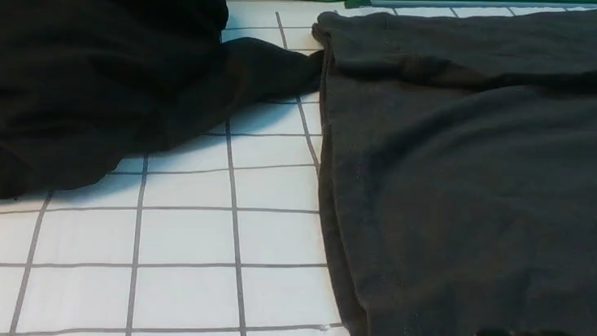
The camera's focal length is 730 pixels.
Prompt: Depth check: is the point at column 117, row 324 in front of the point at column 410, row 194 from the camera's point of view? Answer yes or no.
Response: Yes

Prompt: How far back from the lens is the point at column 19, row 189, in mm? Tell me briefly.
Response: 350 millimeters or so.

Prompt: If you stretched a string from the point at column 410, row 194 straight to the point at column 117, row 324, how long would it be, in mm? Tell me briefly.
Response: ~163 millimeters

Prompt: What's the z-distance of the point at column 587, row 54 from the camera, in mm? Answer in a sentence.
Response: That's 544 millimeters.

Prompt: Work out how far the point at column 453, row 247 is from the point at column 595, row 10. (in mm) Tell me briefly.
Response: Roughly 374 millimeters.

